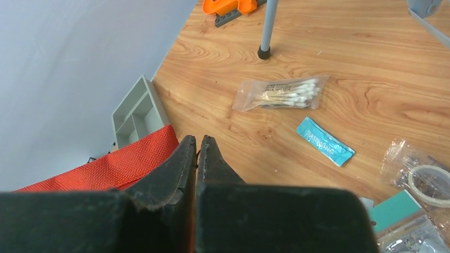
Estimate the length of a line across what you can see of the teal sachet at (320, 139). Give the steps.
Actual size ≈ 7.3 cm
Edge pixels: (300, 123), (348, 160)
Apparent size = √((348 - 300)² + (160 - 123)²) = 61 px
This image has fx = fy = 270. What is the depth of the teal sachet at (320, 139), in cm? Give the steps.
Distance = focal length · actual size / apparent size = 270 · 7.3 / 61 = 32.3 cm
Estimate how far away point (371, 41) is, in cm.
33.4
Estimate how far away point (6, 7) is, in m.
0.568
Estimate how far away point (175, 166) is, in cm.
9.9
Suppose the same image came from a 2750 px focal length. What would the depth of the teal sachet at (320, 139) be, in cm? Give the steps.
Distance = focal length · actual size / apparent size = 2750 · 7.3 / 61 = 329.1 cm
